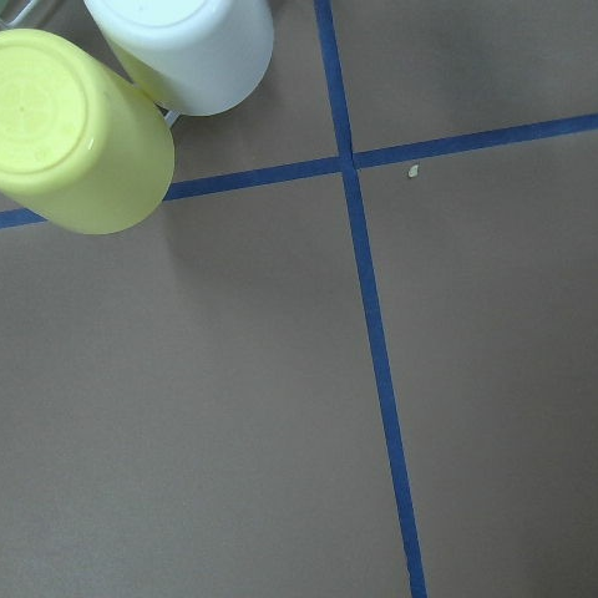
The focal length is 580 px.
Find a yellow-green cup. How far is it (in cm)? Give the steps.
Position in the image: (42, 123)
Endpoints: (16, 200), (100, 64)
Span in pixels = √((100 - 16)² + (200 - 64)²) = 160 px
Physical span ≈ 5.7 cm
Distance = focal length · physical span / span in pixels = 580 · 5.7 / 160 = 20.7 cm
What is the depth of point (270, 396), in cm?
36.5
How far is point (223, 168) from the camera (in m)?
0.357
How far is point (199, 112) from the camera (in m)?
0.282
